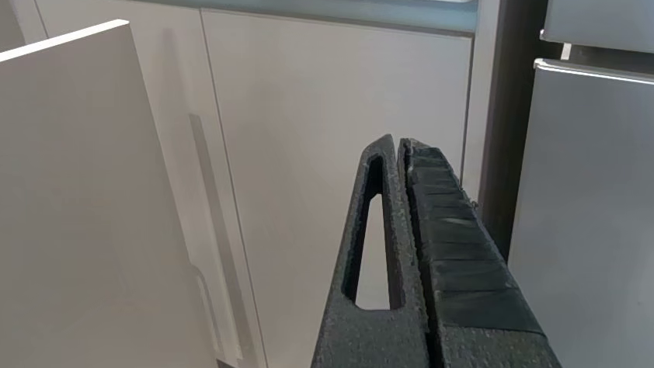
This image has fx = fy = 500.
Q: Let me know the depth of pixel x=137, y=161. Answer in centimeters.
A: Approx. 60.3 centimetres.
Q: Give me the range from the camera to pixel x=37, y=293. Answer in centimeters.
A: Approx. 53.8 centimetres.
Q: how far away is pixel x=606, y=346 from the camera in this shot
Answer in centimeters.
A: Approx. 38.1 centimetres.
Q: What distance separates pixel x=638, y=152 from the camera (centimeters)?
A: Approx. 30.3 centimetres.
